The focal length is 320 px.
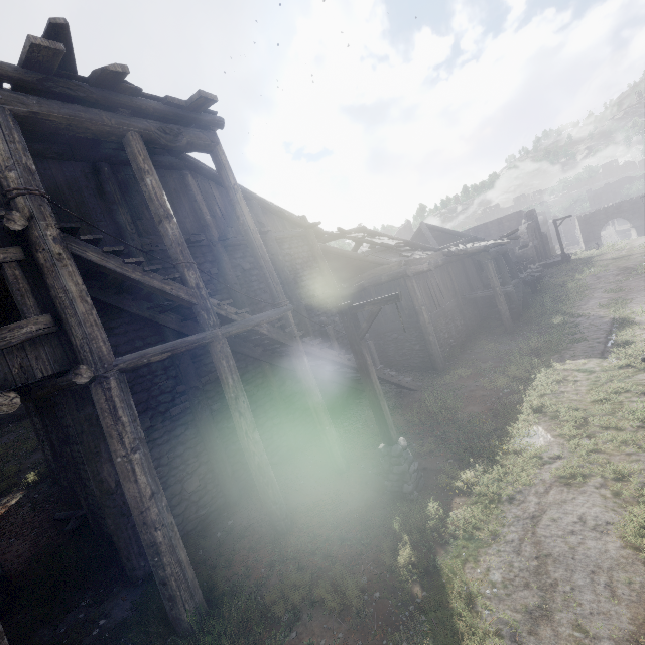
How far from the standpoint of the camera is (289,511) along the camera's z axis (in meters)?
8.40

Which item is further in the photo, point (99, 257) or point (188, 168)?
point (188, 168)

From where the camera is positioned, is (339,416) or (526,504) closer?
(526,504)

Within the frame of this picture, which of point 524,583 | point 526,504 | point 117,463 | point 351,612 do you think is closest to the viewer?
point 524,583

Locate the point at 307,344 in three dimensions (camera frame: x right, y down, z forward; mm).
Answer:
(-435, 645, 9602)

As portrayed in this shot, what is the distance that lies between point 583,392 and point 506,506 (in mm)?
5375

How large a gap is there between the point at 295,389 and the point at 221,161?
7598 millimetres

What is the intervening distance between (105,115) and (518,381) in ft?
46.9

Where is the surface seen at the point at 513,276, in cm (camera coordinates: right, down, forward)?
(1232, -296, 2081)

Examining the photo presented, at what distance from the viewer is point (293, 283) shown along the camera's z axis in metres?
12.6

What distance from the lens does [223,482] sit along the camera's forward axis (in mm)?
9008

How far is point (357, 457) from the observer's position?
10102 millimetres

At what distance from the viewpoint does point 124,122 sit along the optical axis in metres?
6.97

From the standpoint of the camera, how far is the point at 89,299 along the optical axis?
5883 mm

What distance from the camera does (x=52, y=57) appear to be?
564 cm

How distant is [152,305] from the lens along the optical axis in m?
8.58

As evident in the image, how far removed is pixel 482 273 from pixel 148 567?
23.7 metres

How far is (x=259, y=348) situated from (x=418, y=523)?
6679 mm

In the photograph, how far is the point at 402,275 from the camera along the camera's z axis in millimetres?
15359

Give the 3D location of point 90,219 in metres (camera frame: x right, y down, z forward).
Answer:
(-5.87, -2.61, 8.15)

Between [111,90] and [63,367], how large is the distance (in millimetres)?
5827

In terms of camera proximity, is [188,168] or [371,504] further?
[188,168]

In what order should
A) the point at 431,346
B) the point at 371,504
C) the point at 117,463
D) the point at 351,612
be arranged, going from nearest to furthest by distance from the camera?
the point at 351,612 < the point at 117,463 < the point at 371,504 < the point at 431,346
